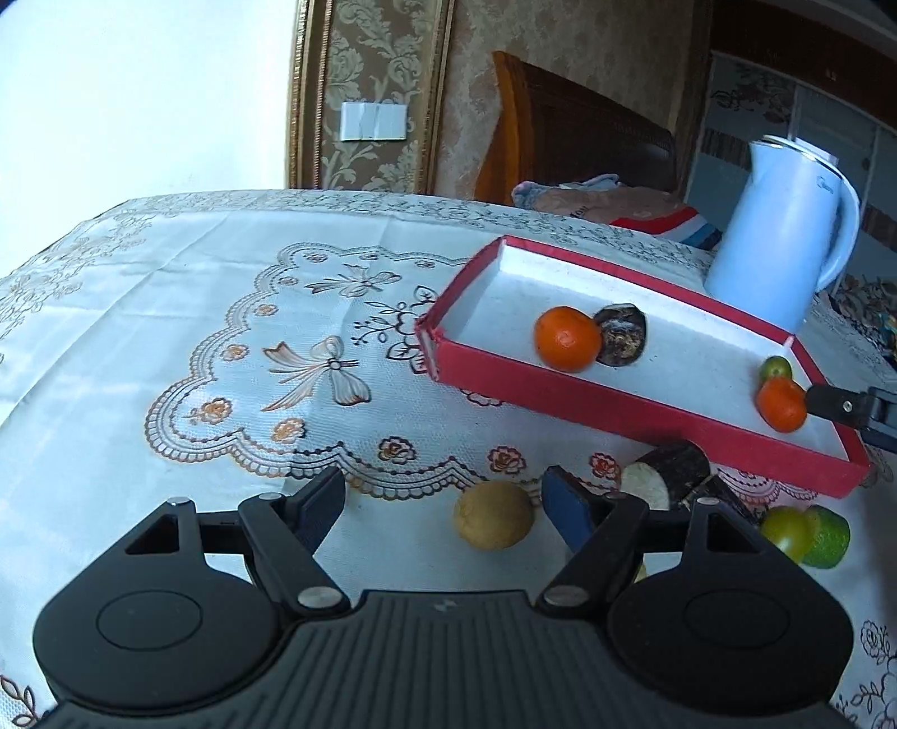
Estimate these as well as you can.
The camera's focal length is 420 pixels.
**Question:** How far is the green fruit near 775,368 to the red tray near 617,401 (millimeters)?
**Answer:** 187 mm

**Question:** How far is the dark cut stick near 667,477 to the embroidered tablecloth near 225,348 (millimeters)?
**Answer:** 256 mm

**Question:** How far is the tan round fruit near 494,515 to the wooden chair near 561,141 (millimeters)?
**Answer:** 1417 mm

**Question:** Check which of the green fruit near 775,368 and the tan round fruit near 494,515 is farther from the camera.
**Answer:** The green fruit

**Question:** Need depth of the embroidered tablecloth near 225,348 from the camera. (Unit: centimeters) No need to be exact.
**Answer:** 24 cm

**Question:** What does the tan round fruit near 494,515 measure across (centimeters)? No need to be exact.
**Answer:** 3 cm

